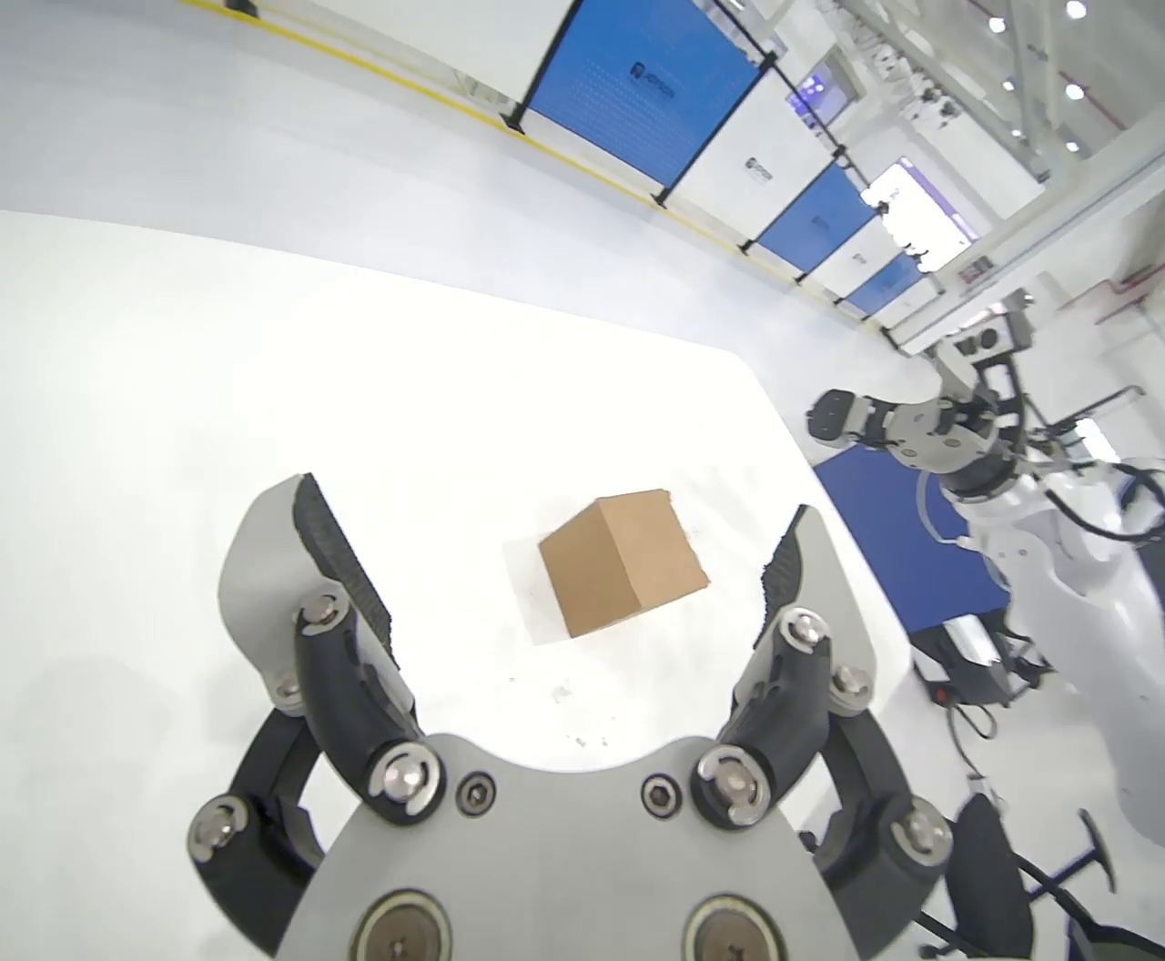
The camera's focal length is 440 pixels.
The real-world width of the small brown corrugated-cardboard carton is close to 109 mm.
